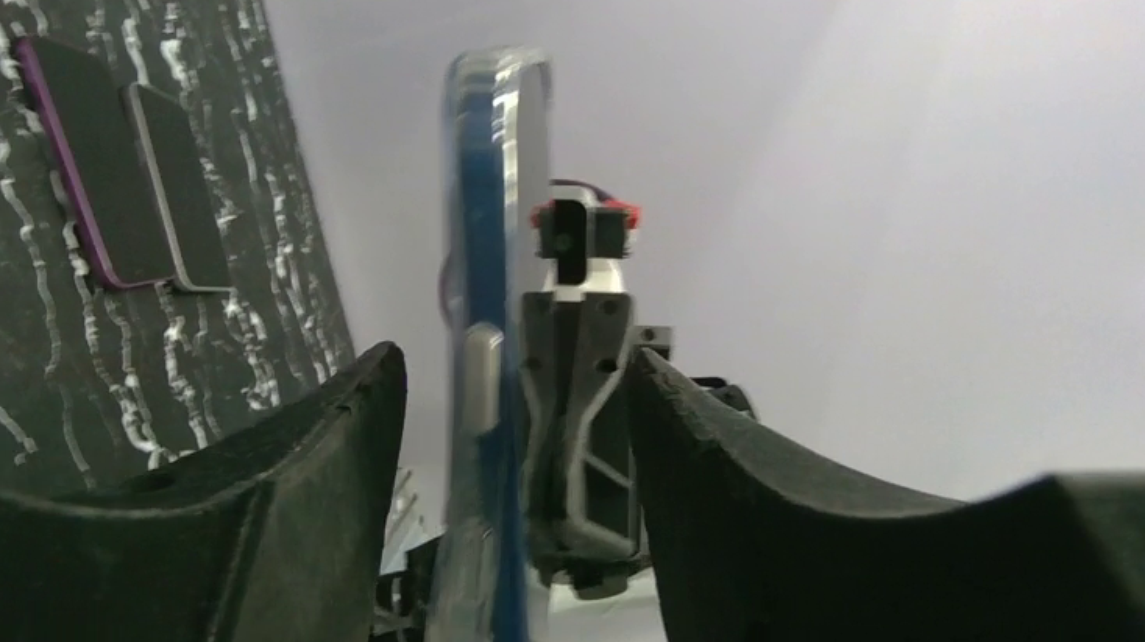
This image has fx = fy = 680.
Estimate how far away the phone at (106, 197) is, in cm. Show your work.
True span ≈ 14.7 cm
Edges: (50, 39), (138, 285)
Span in pixels = √((138 - 50)² + (285 - 39)²) = 261 px
Distance from the camera = focal length × true span / span in pixels = 680 × 14.7 / 261 = 38.3 cm
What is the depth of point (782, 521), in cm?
6.1
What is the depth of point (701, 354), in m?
0.777
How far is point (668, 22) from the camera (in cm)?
76.6
